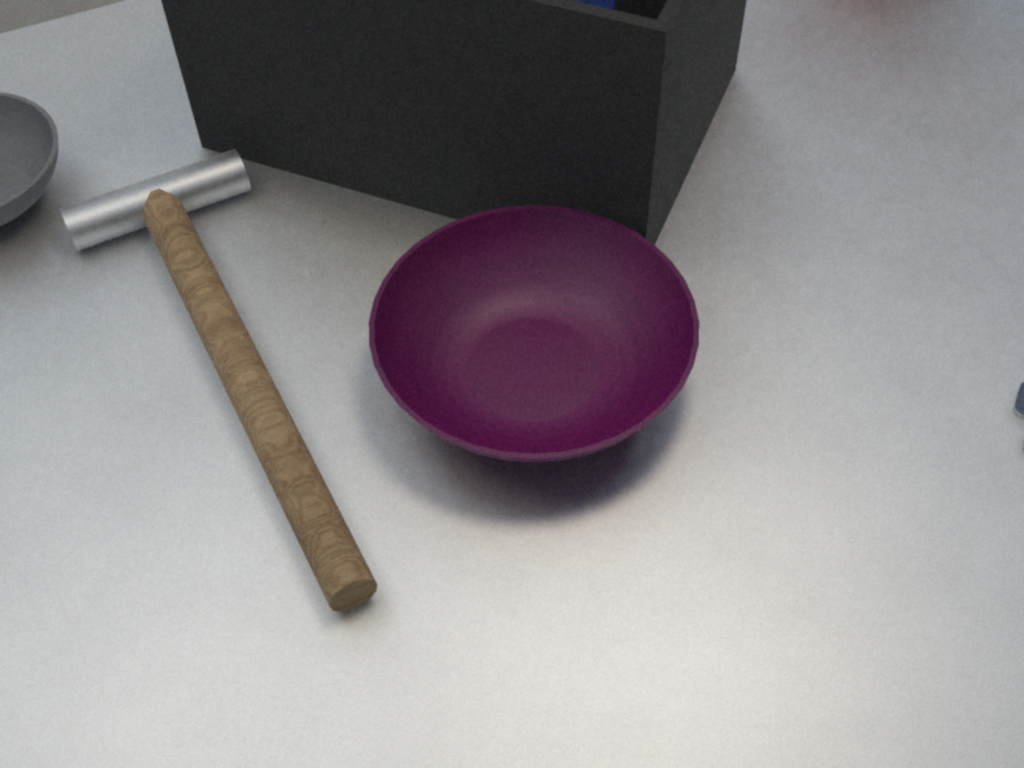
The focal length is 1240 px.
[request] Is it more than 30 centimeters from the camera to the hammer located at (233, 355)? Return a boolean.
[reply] true
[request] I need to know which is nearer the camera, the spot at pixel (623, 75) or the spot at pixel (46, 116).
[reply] spot at pixel (623, 75)
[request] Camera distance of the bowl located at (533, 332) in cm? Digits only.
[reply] 70
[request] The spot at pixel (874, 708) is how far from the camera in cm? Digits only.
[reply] 57
